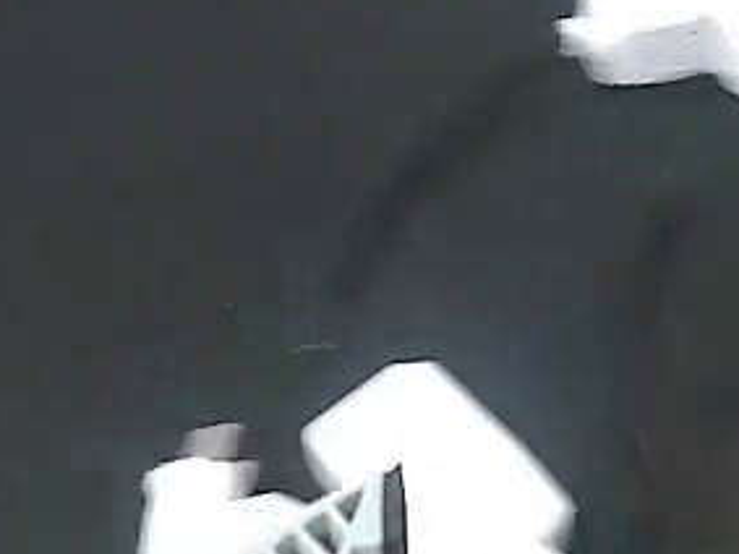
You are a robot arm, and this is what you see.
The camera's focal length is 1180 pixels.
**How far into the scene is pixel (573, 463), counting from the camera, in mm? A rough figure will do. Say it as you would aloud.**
Two hundred sixty-three millimetres

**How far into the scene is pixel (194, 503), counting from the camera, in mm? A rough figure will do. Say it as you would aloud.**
Two hundred forty-two millimetres

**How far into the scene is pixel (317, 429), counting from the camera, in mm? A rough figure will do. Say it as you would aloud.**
Two hundred fifty-three millimetres

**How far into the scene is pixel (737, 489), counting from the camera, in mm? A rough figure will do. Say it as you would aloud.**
Two hundred fifty-five millimetres

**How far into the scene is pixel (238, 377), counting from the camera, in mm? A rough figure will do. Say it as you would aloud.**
Two hundred eighty-seven millimetres

